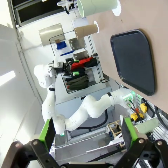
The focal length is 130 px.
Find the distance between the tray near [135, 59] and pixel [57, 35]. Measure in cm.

412 centimetres

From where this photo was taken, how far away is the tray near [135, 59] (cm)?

56 centimetres

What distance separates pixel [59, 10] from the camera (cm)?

395 centimetres

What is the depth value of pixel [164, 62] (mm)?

361 millimetres

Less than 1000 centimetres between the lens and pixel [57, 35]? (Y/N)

Y

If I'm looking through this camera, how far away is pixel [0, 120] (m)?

2.26 metres

